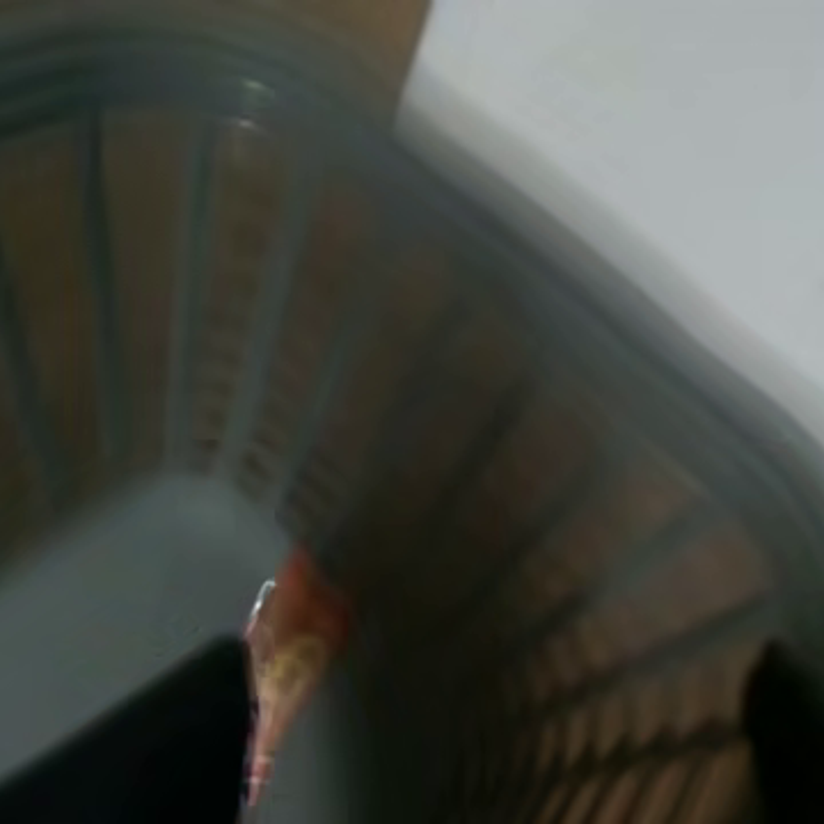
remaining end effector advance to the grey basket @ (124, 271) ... 191 millimetres
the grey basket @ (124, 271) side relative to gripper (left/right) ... left
